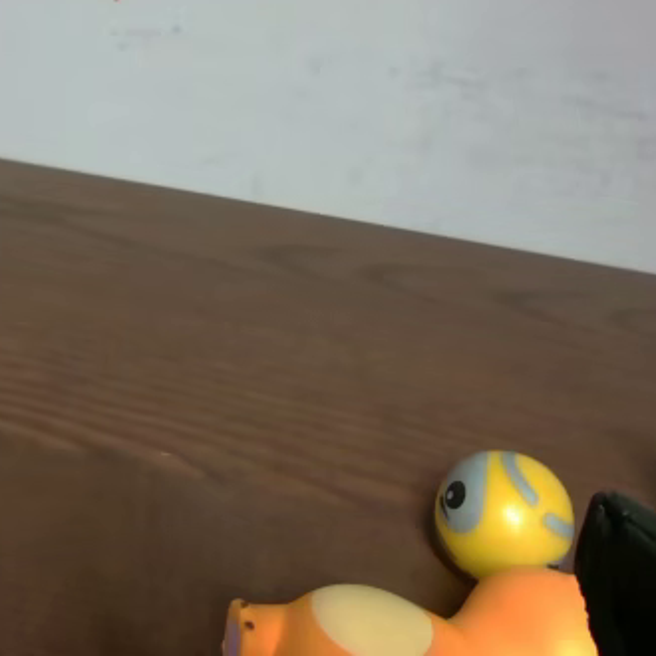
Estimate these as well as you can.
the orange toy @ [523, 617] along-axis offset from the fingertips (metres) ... 0.075
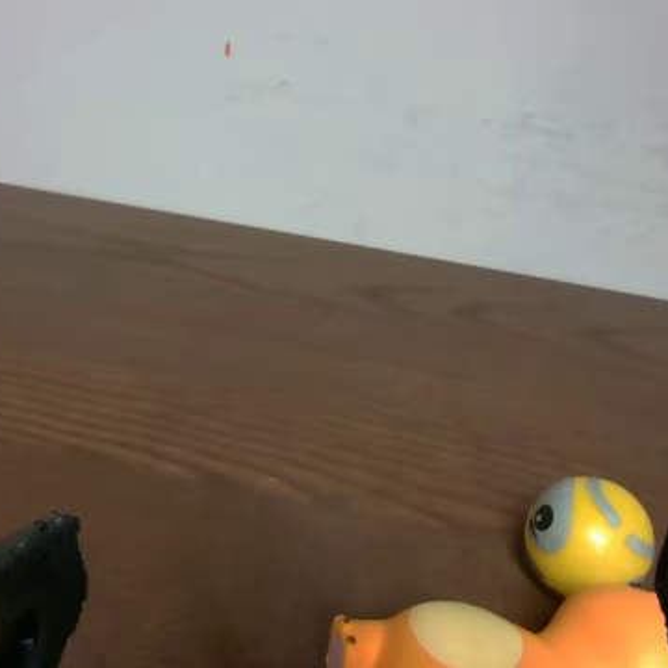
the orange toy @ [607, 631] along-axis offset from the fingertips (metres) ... 0.075
